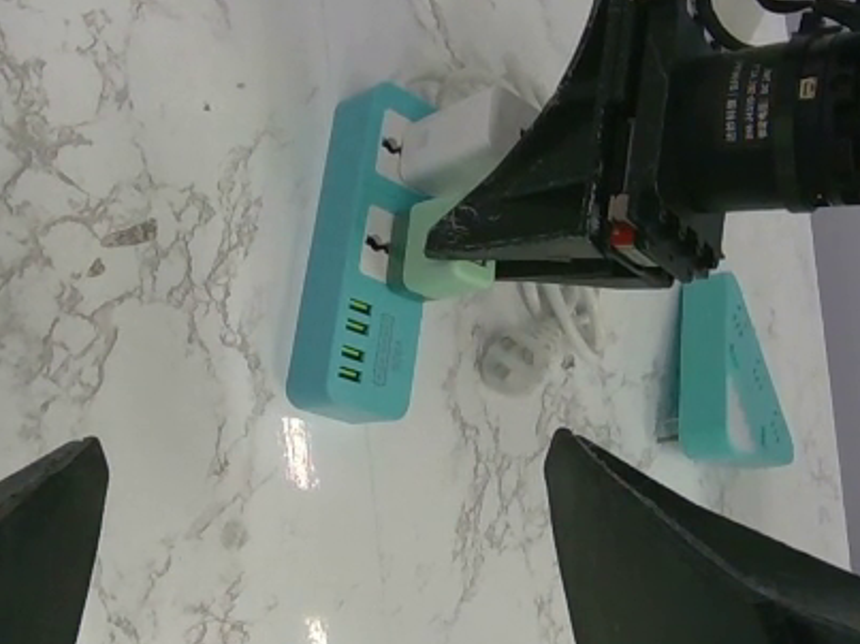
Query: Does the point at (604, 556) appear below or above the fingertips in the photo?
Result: Below.
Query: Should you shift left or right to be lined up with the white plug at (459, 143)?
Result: Right.
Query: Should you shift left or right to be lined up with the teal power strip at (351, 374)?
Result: Right.
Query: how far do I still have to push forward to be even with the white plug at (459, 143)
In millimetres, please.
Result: Around 224 millimetres.
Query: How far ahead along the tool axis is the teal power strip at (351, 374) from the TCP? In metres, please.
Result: Around 0.149 metres.
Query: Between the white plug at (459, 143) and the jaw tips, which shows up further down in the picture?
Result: The jaw tips.
